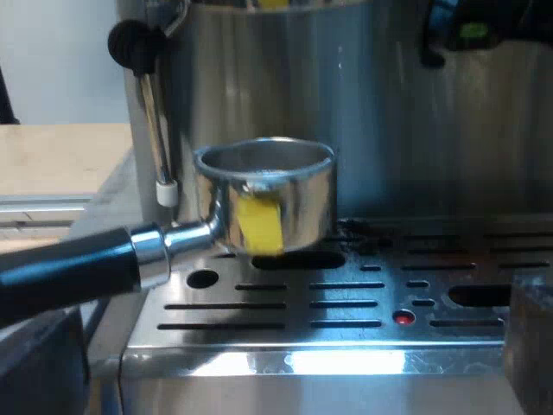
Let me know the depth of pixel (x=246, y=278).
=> 309 mm
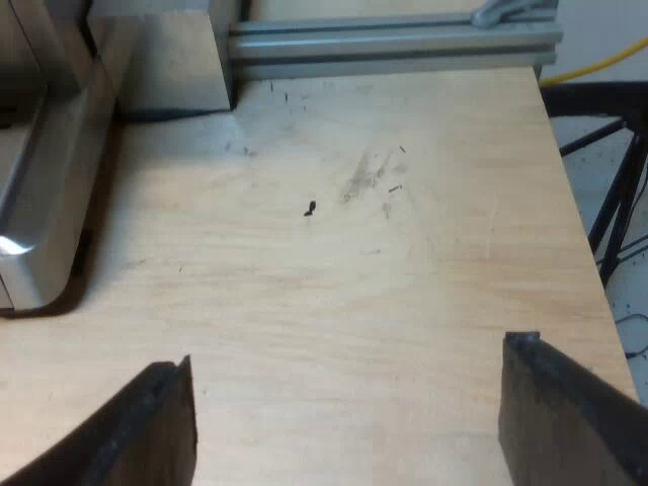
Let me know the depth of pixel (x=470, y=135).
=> 423 mm
